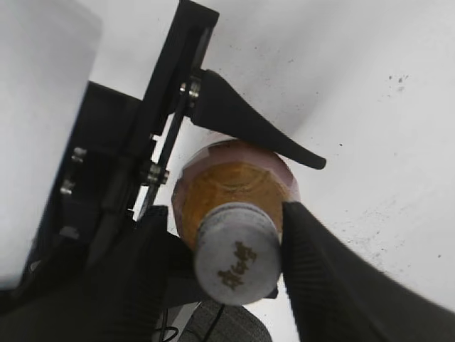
The white-grey cap seen at (236, 260) sits 111 millimeters from the camera.
To center the white-grey cap seen at (236, 260) on the tool axis, the gripper moves 3 millimeters to the right and 2 millimeters down.
